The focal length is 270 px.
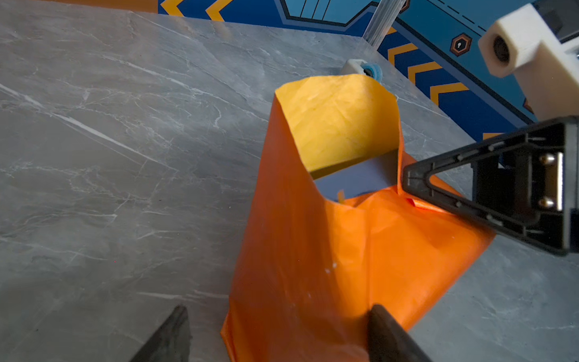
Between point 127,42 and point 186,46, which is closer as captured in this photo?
point 127,42

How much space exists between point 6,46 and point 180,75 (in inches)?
7.27

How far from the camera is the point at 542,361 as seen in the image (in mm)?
299

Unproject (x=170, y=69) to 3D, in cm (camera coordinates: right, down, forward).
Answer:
(-16.8, -14.8, 36.6)

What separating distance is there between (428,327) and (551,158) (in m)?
0.196

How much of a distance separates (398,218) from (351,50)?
2.009ft

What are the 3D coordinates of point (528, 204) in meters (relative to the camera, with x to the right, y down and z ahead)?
(0.127, 0.011, 0.147)

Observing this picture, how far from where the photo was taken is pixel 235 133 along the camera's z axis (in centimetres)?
33.5

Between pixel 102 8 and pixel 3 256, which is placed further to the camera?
pixel 102 8

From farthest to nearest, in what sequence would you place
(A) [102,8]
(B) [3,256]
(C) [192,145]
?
(A) [102,8], (C) [192,145], (B) [3,256]

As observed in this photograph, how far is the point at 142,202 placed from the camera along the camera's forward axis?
239mm

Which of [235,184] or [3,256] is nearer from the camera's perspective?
[3,256]

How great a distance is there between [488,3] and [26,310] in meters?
0.848

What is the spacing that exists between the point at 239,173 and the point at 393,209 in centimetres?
18.7

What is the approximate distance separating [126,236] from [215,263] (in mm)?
75

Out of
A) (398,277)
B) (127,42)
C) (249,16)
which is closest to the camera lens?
(398,277)

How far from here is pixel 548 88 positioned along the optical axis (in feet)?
0.563

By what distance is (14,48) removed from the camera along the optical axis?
0.944 ft

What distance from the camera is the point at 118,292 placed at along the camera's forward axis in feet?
0.638

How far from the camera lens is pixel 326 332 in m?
0.102

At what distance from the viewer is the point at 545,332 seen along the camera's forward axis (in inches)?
12.79

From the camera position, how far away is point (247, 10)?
0.549 meters

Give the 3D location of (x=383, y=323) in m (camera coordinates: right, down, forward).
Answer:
(0.029, 0.042, 0.088)
